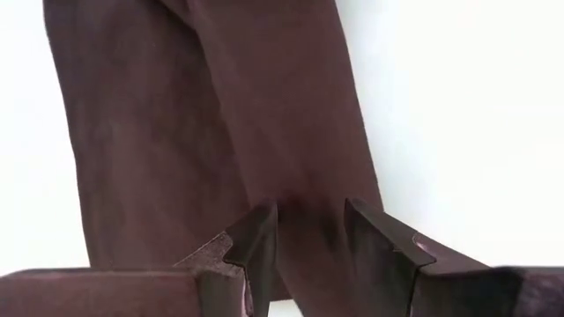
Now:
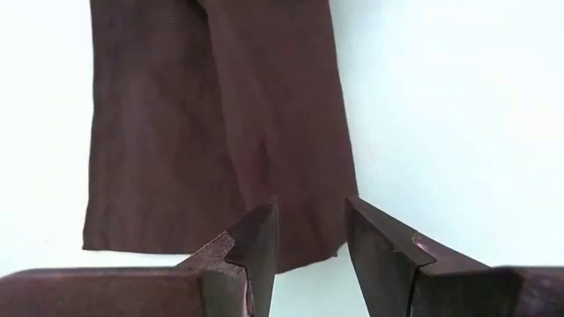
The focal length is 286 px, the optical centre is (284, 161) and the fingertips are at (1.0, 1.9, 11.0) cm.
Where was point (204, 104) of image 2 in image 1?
[206, 141]
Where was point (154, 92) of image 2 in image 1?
[145, 134]
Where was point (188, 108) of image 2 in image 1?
[187, 148]
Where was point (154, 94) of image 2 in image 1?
[145, 136]
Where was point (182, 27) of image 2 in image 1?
[167, 50]
